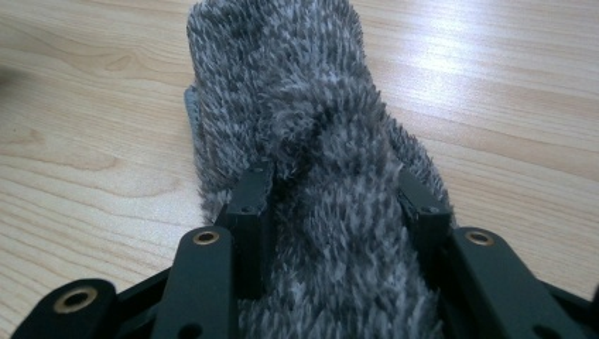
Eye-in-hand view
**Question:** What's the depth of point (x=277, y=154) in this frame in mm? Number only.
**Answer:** 92

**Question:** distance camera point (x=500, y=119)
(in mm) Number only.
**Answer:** 138

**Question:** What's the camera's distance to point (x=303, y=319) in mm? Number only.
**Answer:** 70

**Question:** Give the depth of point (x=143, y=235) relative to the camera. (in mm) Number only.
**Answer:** 116

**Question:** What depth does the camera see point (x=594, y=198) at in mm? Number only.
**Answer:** 114

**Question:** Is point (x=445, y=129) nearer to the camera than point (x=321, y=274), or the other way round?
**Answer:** point (x=321, y=274)

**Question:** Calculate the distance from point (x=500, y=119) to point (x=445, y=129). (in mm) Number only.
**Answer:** 26

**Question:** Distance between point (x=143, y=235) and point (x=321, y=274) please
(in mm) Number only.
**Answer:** 77

